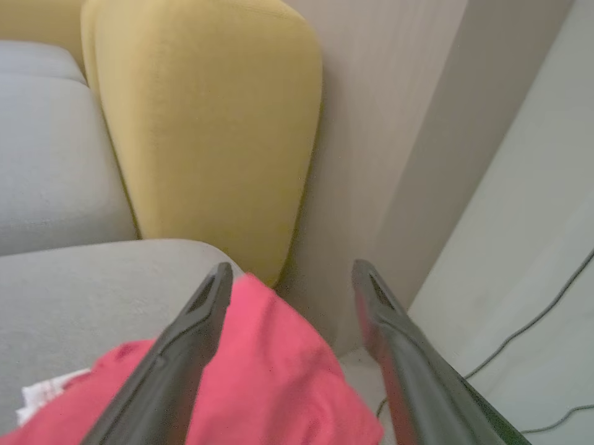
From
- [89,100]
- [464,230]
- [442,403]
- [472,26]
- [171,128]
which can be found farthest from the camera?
[89,100]

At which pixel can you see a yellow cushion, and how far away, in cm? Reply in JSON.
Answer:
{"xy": [207, 123], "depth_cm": 45.8}

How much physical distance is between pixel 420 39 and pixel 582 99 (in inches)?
9.86

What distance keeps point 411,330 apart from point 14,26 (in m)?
2.90

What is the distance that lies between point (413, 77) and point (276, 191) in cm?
27.8

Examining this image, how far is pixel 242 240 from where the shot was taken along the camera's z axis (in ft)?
1.94

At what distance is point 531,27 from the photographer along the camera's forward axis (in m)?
0.43

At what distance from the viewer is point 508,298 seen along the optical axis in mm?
539

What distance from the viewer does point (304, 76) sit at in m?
0.50

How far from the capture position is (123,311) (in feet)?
0.96

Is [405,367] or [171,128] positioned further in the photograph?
[171,128]

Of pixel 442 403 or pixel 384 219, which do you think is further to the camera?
pixel 384 219

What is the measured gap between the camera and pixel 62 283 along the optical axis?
31.2cm

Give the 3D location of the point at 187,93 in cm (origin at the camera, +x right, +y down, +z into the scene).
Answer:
(-15.2, -17.8, 43.2)

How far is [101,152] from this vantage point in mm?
695

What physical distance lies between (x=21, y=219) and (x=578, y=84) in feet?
2.74

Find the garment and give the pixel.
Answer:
(275,383)

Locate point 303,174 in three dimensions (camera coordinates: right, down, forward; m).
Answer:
(0.012, -0.091, 0.593)

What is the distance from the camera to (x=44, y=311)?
0.894ft
